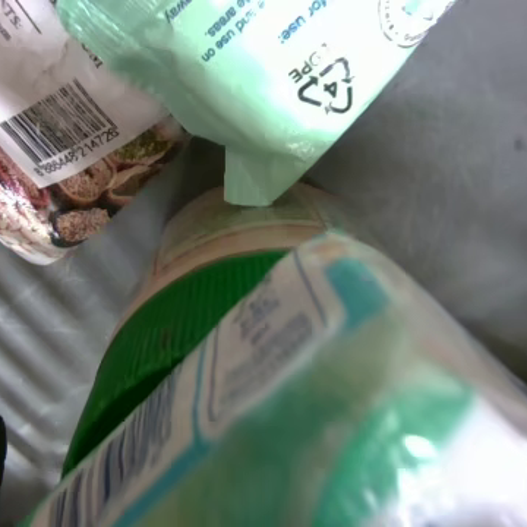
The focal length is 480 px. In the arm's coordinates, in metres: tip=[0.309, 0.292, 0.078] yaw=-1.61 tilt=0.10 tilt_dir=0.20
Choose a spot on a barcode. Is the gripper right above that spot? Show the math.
Barcode: at (63, 119)
Spot straight below the gripper: (221, 309)
Gap right in the picture ~ -0.032 m
Gap up in the picture ~ 0.059 m
Picture right, in the arm's axes = (cos(yaw), sin(yaw)) = (cos(-1.61), sin(-1.61)) = (-0.039, -0.999)
Picture up, in the arm's axes = (-sin(yaw), cos(yaw)) = (0.999, -0.039)
Move = gap right * picture right + gap up * picture up = -0.032 * (-0.039, -0.999) + 0.059 * (0.999, -0.039) = (0.060, 0.030) m
New position = tip + move = (0.309, 0.292) + (0.060, 0.030) = (0.369, 0.322) m
Length of the move = sqrt(0.060**2 + 0.030**2) = 0.067 m
Lined up (within 0.02 m)? 0.067 >= 0.02, so no
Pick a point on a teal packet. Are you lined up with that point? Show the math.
Teal packet: at (265, 70)
Spot straight below the gripper: (221, 309)
Gap right in the picture ~ 0.007 m
Gap up in the picture ~ 0.067 m
Picture right, in the arm's axes = (cos(yaw), sin(yaw)) = (cos(-1.61), sin(-1.61)) = (-0.039, -0.999)
Picture up, in the arm's axes = (-sin(yaw), cos(yaw)) = (0.999, -0.039)
Move = gap right * picture right + gap up * picture up = 0.007 * (-0.039, -0.999) + 0.067 * (0.999, -0.039) = (0.067, -0.010) m
New position = tip + move = (0.309, 0.292) + (0.067, -0.010) = (0.376, 0.282) m
Length of the move = sqrt(0.067**2 + (-0.010)**2) = 0.068 m
Lined up (within 0.02 m)? 0.068 >= 0.02, so no
